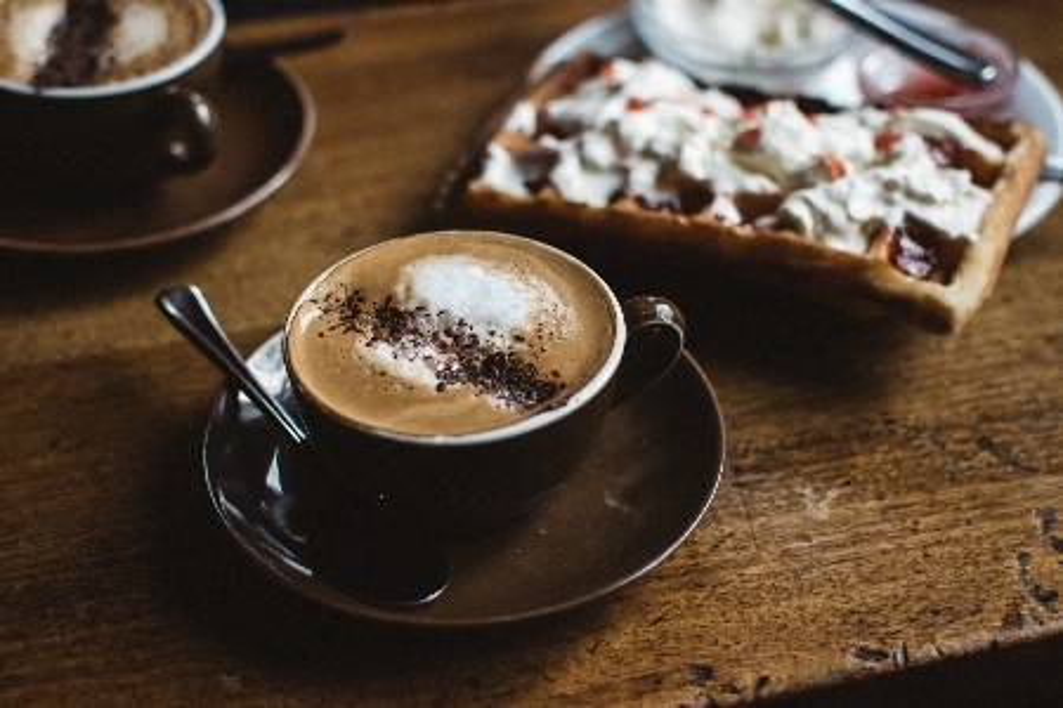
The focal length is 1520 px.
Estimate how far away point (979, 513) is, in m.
0.466
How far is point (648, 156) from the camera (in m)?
0.553
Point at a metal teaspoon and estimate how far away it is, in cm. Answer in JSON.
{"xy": [324, 492], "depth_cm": 44.5}
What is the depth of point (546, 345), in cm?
43.1
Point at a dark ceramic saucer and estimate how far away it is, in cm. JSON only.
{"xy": [525, 553], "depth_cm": 43.4}
